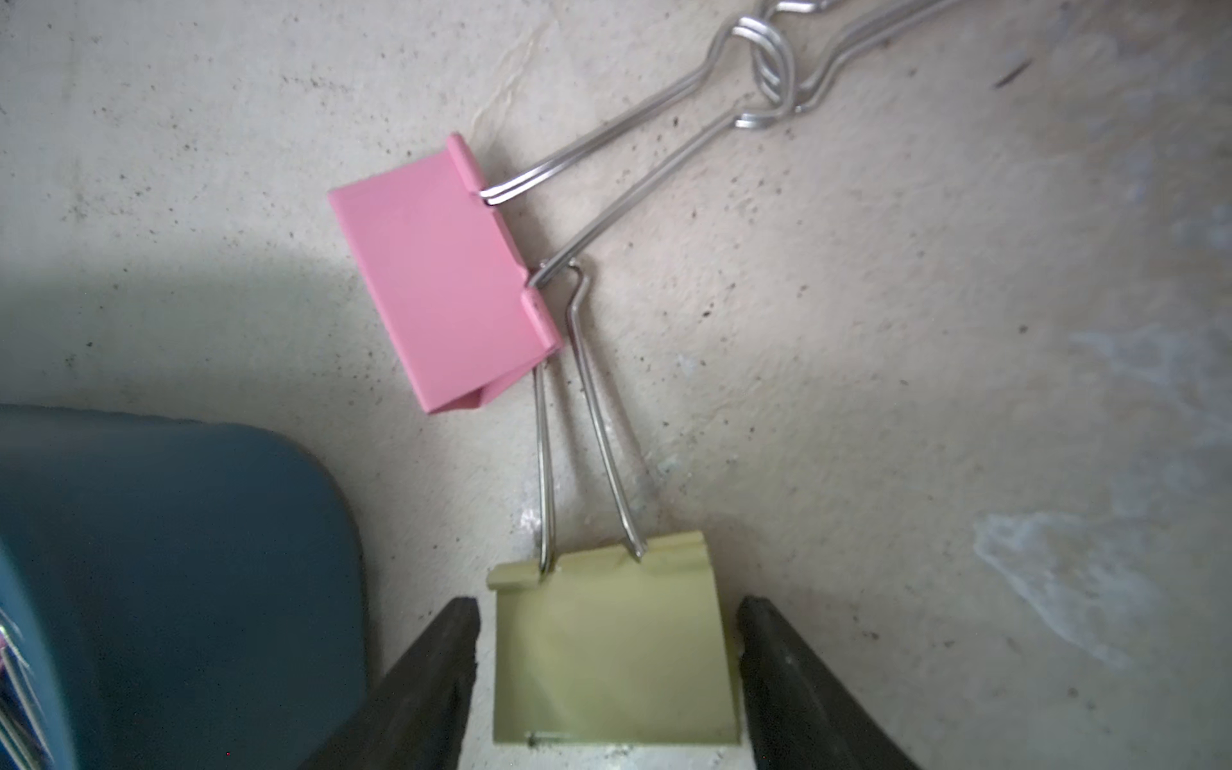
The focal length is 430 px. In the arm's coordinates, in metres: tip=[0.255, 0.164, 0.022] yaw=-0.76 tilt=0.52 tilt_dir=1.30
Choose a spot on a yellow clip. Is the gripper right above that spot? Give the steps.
Yellow clip: pixel (613, 659)
Going straight down, the gripper lands at: (611, 629)
Offset right in the image ≈ 0.002 m
Offset up in the image ≈ -0.002 m
Image right, in the arm's axes = (cos(yaw), sin(yaw)) = (cos(-0.76), sin(-0.76)) = (0.725, -0.689)
Image up, in the arm's axes = (-sin(yaw), cos(yaw)) = (0.689, 0.725)
Move = offset right * image right + offset up * image up = 0.002 * (0.725, -0.689) + (-0.002) * (0.689, 0.725) = (0.000, -0.003) m
New position = tip + move = (0.255, 0.164) + (0.000, -0.003) = (0.255, 0.161) m
Length of the move = sqrt(0.000^2 + (-0.003)^2) = 0.003 m
Lined up (within 0.02 m)? 0.003 < 0.02, so yes
